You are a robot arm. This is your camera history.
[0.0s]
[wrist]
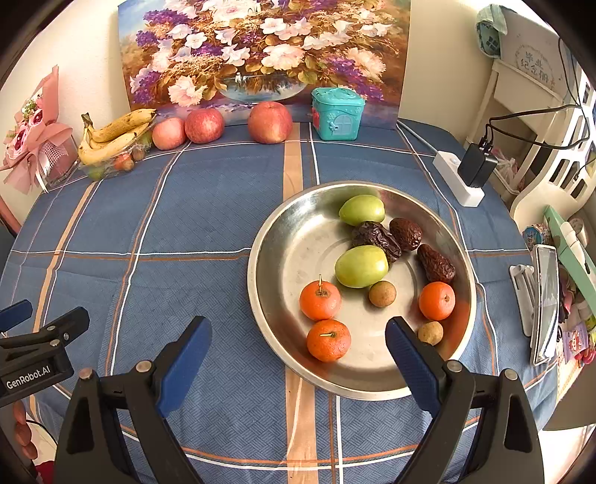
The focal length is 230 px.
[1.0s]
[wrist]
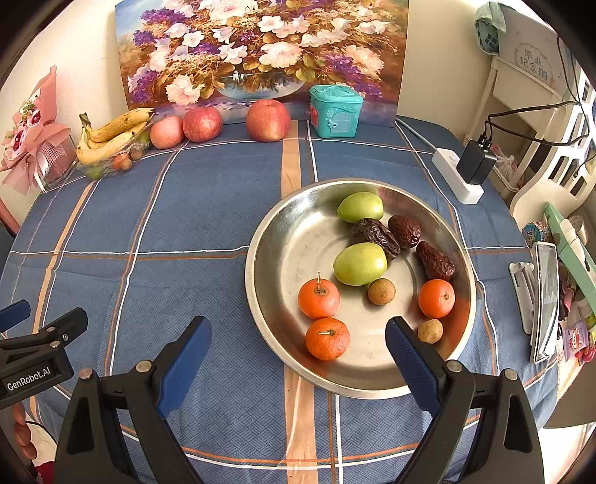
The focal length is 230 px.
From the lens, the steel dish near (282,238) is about 232 mm away.
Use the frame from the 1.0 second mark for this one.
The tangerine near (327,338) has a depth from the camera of 164 mm.
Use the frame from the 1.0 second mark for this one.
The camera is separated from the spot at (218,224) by 252 mm.
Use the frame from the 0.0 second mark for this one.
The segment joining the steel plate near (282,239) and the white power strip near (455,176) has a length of 296 mm.
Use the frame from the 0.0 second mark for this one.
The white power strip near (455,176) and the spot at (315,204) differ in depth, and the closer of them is the spot at (315,204).
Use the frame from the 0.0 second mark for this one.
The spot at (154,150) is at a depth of 356 mm.
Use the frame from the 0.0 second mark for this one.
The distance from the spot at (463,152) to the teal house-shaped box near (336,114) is 327 mm.
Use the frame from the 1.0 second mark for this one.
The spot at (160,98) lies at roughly 320 mm from the camera.
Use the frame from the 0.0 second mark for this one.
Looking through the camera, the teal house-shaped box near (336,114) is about 309 mm away.
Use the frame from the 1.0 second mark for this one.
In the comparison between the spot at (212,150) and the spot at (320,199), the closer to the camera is the spot at (320,199).
